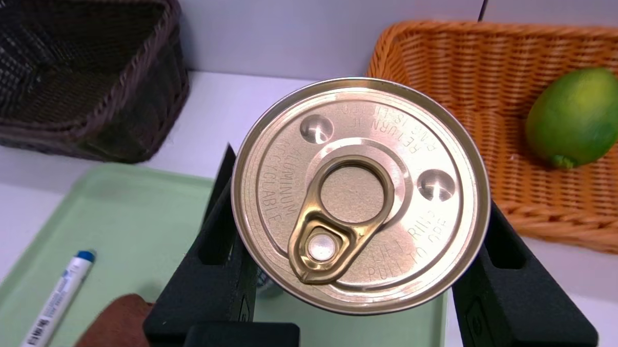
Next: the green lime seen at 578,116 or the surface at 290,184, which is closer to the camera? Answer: surface at 290,184
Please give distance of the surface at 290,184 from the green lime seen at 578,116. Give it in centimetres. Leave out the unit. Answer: 26
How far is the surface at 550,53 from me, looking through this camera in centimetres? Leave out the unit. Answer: 28
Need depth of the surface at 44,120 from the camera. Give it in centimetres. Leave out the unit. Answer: 43
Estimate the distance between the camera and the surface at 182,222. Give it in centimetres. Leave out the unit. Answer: 33
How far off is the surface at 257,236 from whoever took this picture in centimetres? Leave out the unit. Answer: 8
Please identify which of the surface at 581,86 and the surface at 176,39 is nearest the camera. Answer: surface at 581,86
